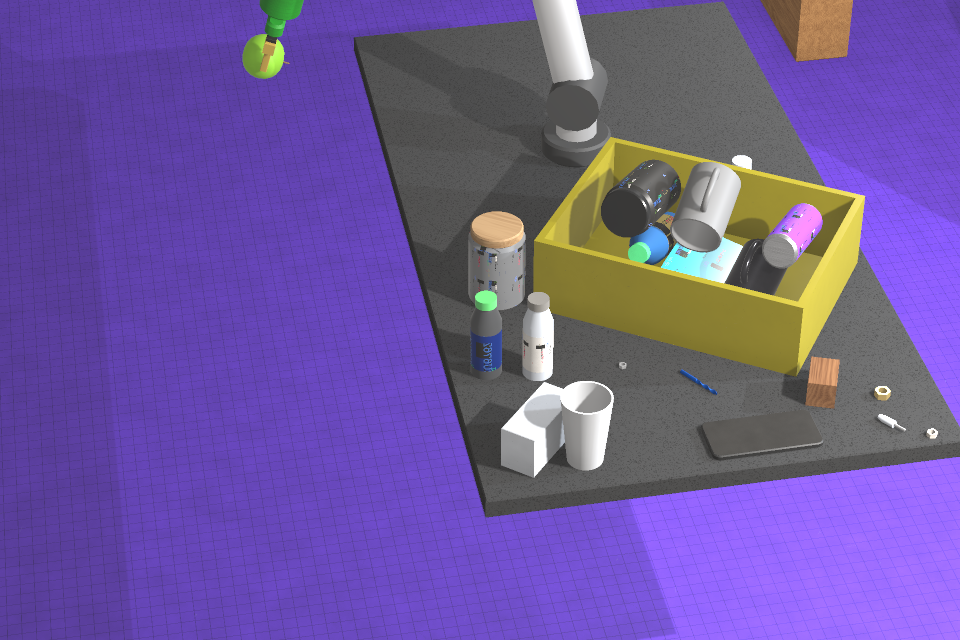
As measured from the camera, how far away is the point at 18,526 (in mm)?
3948

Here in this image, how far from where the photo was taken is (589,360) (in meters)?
3.22

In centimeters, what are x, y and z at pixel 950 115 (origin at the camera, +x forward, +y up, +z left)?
(500.7, 45.0, -103.6)

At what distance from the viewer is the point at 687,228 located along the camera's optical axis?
334.9 cm

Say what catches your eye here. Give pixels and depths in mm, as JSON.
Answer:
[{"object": "bottle", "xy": [486, 337], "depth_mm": 3136}]

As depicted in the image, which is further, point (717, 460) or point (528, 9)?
point (528, 9)

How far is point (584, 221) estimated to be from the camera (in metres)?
3.41

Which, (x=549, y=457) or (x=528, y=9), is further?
(x=528, y=9)

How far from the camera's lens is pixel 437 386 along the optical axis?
4.25 meters

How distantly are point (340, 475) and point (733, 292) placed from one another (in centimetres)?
113.0

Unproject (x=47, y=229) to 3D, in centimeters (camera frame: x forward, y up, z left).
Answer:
(466.9, 18.6, 88.8)

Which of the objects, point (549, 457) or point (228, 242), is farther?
point (228, 242)

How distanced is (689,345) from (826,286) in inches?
8.32

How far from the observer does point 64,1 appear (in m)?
5.43

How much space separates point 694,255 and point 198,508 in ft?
3.68

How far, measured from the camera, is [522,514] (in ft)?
13.02

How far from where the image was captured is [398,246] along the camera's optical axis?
15.144 ft

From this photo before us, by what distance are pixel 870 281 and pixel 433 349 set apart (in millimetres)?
1189
